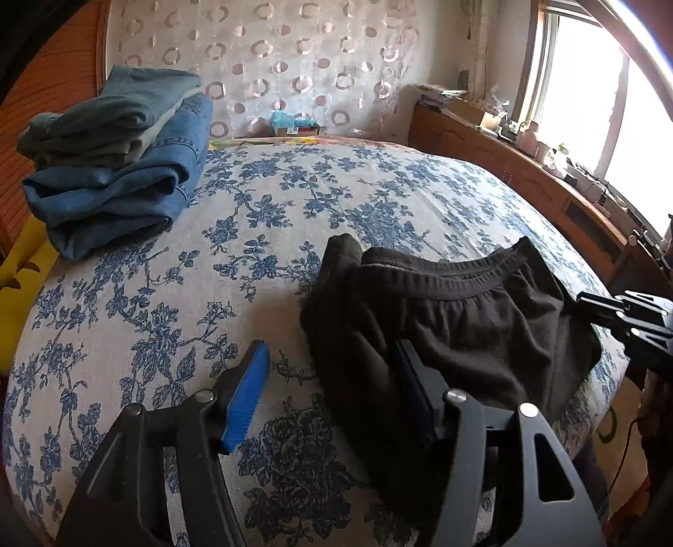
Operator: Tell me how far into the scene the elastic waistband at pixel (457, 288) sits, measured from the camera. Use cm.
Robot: 13.7
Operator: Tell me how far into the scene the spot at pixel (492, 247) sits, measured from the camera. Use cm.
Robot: 21.8
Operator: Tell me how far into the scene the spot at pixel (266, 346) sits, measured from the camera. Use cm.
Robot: 11.7
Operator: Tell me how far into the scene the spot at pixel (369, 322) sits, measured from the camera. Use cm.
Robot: 11.7
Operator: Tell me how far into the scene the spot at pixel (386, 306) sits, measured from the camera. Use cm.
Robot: 12.0
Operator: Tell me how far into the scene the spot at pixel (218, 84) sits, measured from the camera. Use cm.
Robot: 121.6
